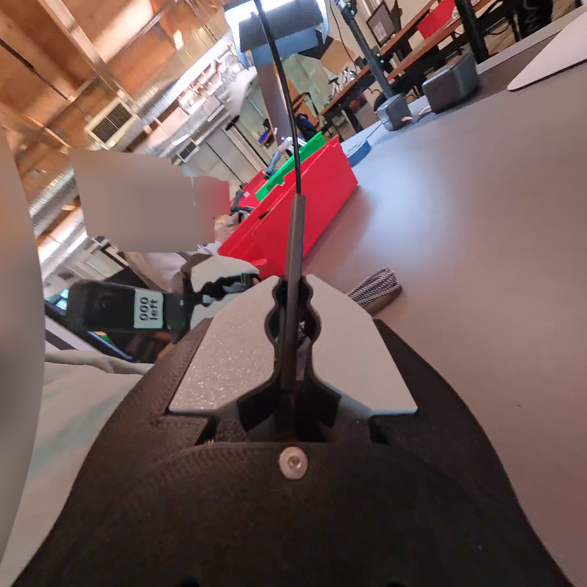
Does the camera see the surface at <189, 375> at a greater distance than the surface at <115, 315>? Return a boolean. False
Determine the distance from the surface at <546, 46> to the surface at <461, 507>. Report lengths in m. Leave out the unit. 0.629
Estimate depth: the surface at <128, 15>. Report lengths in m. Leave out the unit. 3.410
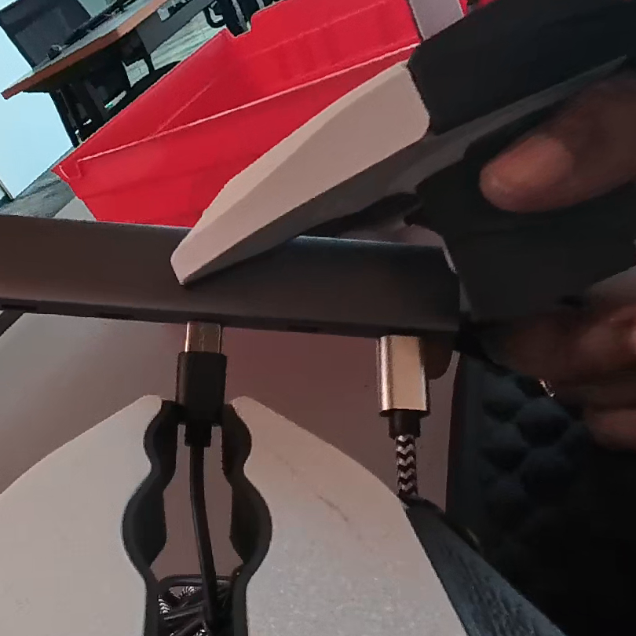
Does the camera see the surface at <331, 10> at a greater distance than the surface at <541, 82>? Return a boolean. True
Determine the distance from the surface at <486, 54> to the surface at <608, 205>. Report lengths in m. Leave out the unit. 0.039
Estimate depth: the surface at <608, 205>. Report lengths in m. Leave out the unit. 0.145
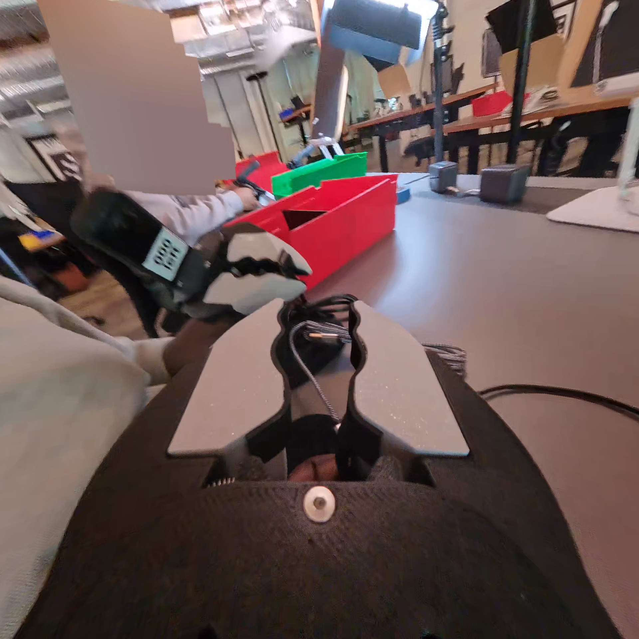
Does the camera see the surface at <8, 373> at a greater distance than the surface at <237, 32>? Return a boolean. False
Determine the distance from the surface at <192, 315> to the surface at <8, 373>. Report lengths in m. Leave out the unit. 0.120
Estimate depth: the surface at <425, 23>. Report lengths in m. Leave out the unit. 0.652
